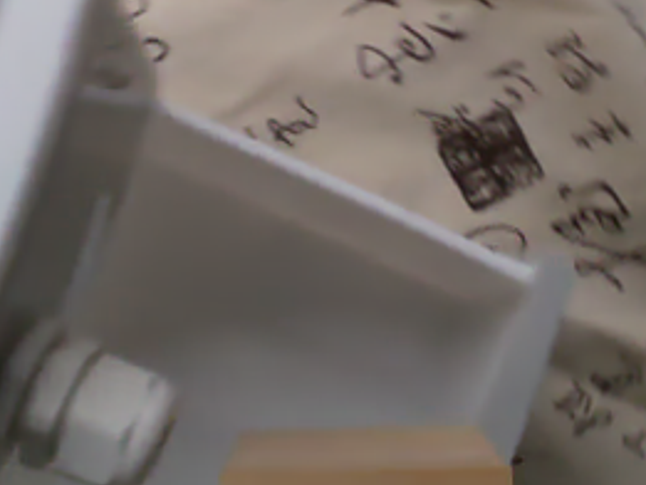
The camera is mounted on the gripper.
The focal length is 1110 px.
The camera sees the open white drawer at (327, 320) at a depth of 16 inches.
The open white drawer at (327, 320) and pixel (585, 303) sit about 4 inches from each other.
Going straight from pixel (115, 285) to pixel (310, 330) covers 3 inches.
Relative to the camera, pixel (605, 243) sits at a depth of 16 inches.
